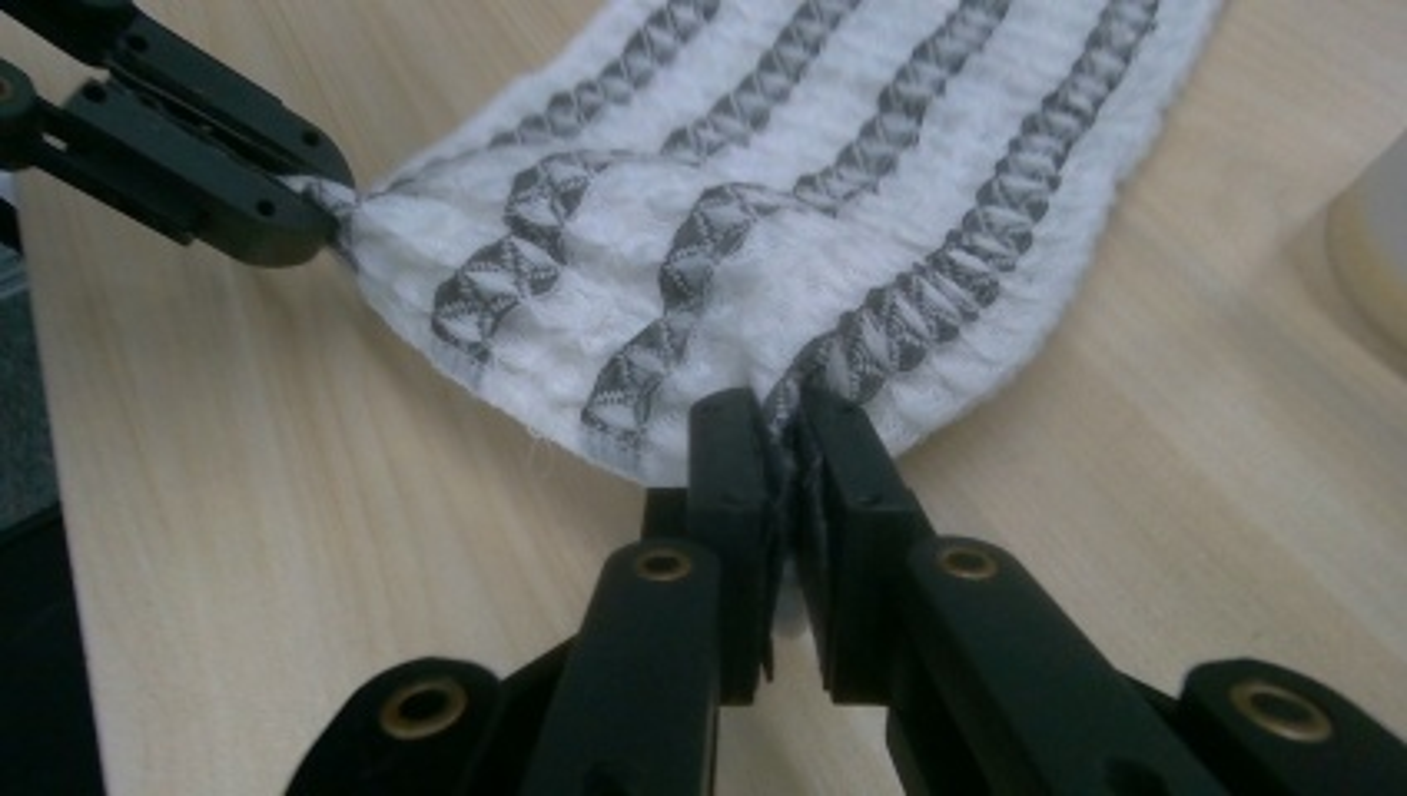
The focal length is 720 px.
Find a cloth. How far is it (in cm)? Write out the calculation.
Pixel: (778, 200)
Opposite edges: (340, 242), (1093, 242)
Size in pixels = 1093 - 340 = 753 px
Actual size ≈ 15.0 cm
Depth = focal length · actual size / size in pixels = 720 · 15.0 / 753 = 14.3 cm
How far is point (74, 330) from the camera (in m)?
0.162
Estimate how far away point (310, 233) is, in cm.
13.0
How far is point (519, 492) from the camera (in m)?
0.137
